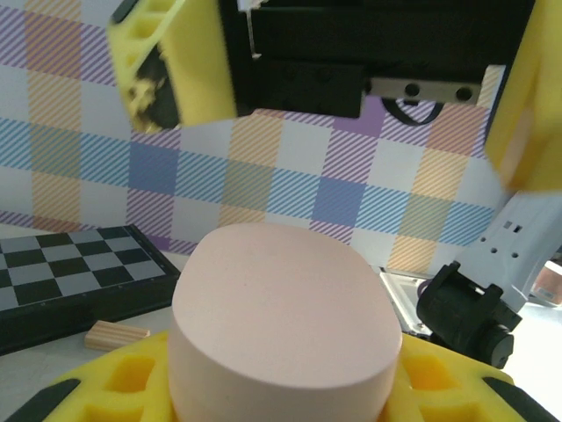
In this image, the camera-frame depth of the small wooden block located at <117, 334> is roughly 0.37 metres.
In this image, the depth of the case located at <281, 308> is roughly 0.06 metres.
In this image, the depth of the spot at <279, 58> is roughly 0.15 metres.
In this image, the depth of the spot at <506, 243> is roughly 0.34 metres.
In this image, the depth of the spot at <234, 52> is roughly 0.14 metres.
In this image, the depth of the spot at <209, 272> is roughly 0.07 metres.
